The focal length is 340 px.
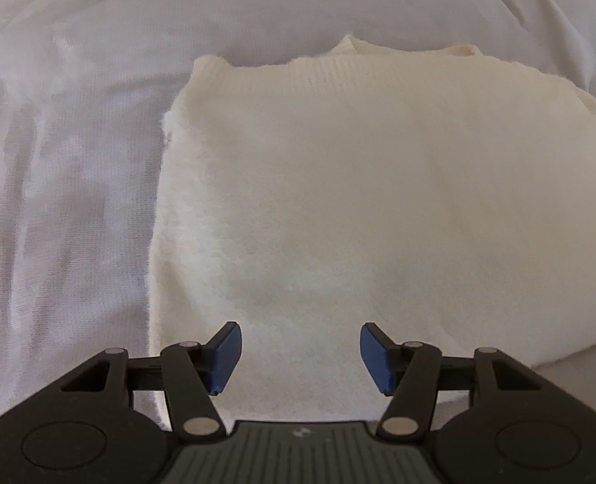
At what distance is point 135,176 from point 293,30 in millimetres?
215

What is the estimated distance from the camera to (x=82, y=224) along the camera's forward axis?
0.21 metres

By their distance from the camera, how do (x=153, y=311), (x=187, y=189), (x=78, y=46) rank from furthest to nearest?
(x=78, y=46) > (x=187, y=189) > (x=153, y=311)

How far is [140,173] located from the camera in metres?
0.23

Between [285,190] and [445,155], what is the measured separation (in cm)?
12.9

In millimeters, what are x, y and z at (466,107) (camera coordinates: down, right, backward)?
(-120, 149, -257)

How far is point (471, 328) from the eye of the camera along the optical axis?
191 mm

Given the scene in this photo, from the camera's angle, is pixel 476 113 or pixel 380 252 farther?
pixel 476 113

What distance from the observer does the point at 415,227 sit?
21.8cm

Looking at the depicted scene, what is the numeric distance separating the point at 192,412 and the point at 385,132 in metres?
0.24

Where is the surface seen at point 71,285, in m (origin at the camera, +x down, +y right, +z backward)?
(0.028, -0.148, -0.186)

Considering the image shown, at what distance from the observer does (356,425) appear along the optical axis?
6.0 cm

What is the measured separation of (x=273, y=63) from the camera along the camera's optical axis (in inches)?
10.89

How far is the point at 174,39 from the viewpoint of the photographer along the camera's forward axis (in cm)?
28.9

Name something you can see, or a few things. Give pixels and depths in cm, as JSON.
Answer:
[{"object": "cream sweater", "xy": [401, 192], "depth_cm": 22.9}, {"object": "white bedsheet", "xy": [59, 183], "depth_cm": 22.2}]

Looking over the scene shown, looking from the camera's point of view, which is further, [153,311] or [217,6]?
[217,6]

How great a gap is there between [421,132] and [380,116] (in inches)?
1.40

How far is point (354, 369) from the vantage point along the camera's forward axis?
0.586 ft
